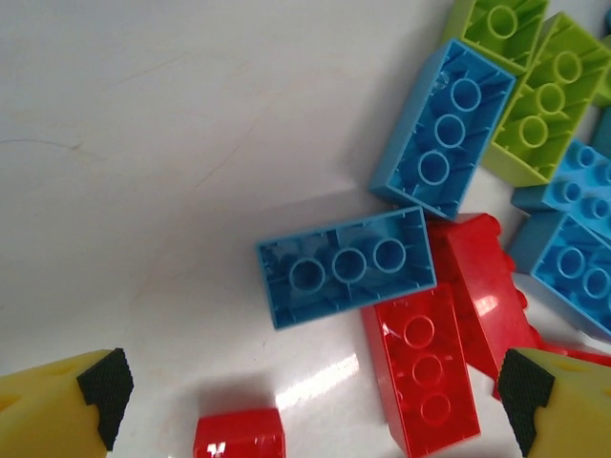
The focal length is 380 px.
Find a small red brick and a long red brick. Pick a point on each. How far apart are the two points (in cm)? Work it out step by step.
Small red brick: at (239, 434), depth ~ 13.1 cm
Long red brick: at (425, 382), depth ~ 14.5 cm
Gap across the image ~ 7.1 cm
Depth gap = 14.5 - 13.1 = 1.4 cm
Distance = sqrt(gap across the image**2 + depth gap**2) = sqrt(7.1**2 + 1.4**2) = 7.2 cm
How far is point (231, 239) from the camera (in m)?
0.150
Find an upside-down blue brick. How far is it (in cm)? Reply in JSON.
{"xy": [346, 267], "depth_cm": 14.1}
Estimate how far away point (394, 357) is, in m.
0.143
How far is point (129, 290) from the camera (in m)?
0.143
